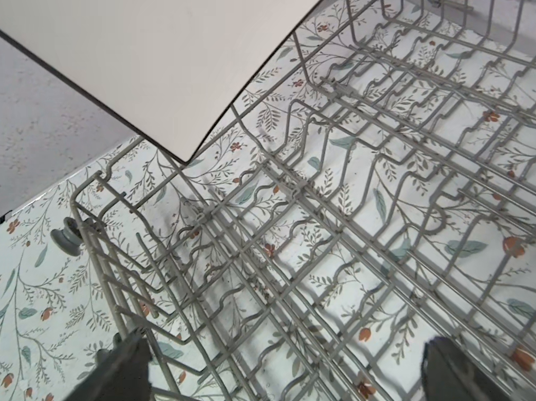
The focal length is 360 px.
Hey, is the dish rack seen at (443, 175) within 9 in of your fingertips right now?
Answer:
nope
